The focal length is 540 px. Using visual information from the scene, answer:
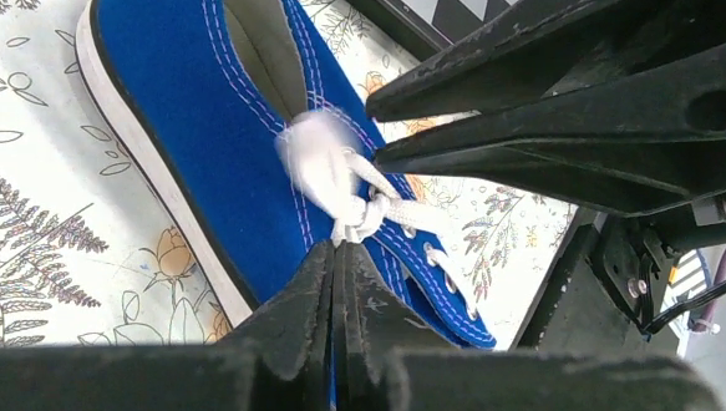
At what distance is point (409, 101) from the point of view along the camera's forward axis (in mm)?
145

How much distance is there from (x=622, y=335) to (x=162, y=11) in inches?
13.36

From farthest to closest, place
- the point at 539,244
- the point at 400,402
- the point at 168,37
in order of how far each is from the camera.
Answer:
1. the point at 539,244
2. the point at 168,37
3. the point at 400,402

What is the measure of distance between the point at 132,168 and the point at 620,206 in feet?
0.535

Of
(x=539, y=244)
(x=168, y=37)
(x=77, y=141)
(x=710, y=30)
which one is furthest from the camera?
(x=539, y=244)

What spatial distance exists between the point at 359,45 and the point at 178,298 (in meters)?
0.164

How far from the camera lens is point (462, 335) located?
212 mm

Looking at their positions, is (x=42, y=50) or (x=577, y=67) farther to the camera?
(x=42, y=50)

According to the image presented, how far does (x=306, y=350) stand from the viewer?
0.075 metres

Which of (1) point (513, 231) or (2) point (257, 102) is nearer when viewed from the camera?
(2) point (257, 102)

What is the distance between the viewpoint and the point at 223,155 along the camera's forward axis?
0.170 meters

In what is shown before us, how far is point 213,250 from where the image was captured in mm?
181

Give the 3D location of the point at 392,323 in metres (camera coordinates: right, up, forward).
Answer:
(0.005, -0.019, 0.089)

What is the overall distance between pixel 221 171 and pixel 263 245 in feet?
0.092

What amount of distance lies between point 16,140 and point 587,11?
0.174 m

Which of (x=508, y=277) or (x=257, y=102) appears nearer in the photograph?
(x=257, y=102)

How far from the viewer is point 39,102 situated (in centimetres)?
17.9

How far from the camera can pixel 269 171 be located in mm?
172

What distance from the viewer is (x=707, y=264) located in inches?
18.75

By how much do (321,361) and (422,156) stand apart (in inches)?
2.78

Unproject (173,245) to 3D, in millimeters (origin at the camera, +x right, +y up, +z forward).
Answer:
(-70, -15, 196)

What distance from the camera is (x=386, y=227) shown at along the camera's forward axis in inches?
7.32

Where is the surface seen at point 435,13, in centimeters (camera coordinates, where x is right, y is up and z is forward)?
(4.1, 10.9, 29.9)
